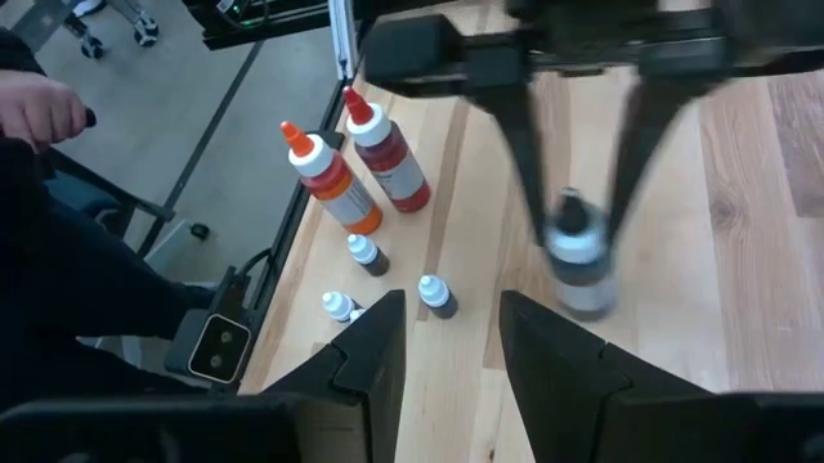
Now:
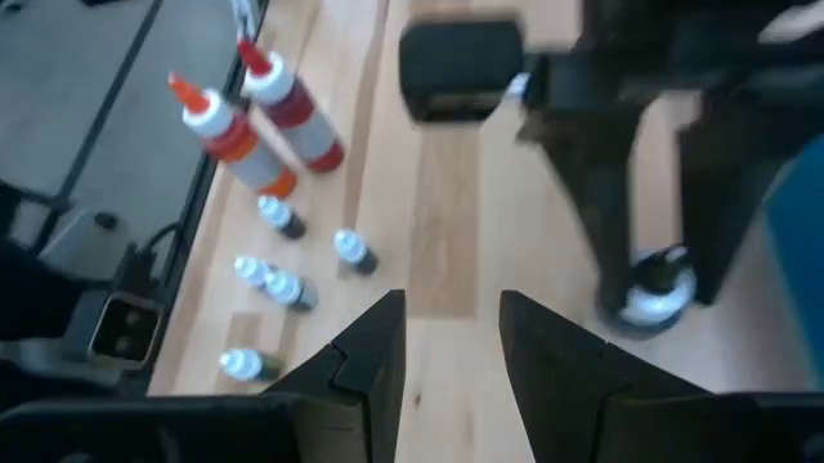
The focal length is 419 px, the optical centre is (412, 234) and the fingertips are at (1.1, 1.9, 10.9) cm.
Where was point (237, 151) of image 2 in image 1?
[333, 189]
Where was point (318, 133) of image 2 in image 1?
[408, 176]
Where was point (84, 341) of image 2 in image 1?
[185, 356]
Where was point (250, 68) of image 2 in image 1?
[351, 114]
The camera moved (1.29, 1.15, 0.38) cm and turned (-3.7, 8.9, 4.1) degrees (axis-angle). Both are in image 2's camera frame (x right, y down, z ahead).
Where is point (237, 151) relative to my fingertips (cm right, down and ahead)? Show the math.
Same point in image 1: (333, 189)
Lens distortion: small
With the camera's turn undone = (333, 189) rotated by (3.7, -8.9, -4.1) degrees = (258, 167)
Shift in x = 258 − 237 = 21 px
Pixels from centre = 258 − 412 = -154 px
Depth = (focal length × move right − pixels from centre × move ahead) / shift = (419 × 1.29 − (-154) × 0.38) / 21 = (540.51 − (-58.52)) / 21 = 599.03 / 21 = 28.5 cm
Right of the camera ≈ -12.1 cm
Down from the camera ≈ -5.7 cm
Offset = (right, down, depth) − fingertips = (-12.1, -5.7, 28.5) − (1.1, 1.9, 10.9) = (-13.2, -7.6, 17.6) cm
Between the fingers? no
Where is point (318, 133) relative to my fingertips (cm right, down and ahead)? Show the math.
Same point in image 1: (408, 176)
Lens distortion: small
With the camera's turn undone = (408, 176) rotated by (3.7, -8.9, -4.1) degrees = (337, 150)
Shift in x = 337 − 318 = 19 px
Pixels from centre = 337 − 412 = -75 px
Depth = (focal length × move right − pixels from centre × move ahead) / shift = (419 × 1.29 − (-75) × 0.38) / 19 = (540.51 − (-28.5)) / 19 = 569.01 / 19 = 29.9 cm
Right of the camera = (x − centre x) × depth / focal length = (318 − 412) × 29.9 / 419 = -6.7 cm
Down from the camera = (y − centre y) × depth / focal length = (133 − 234) × 29.9 / 419 = -7.2 cm
Offset = (right, down, depth) − fingertips = (-6.7, -7.2, 29.9) − (1.1, 1.9, 10.9) = (-7.8, -9.1, 19.0) cm
Between the fingers? no
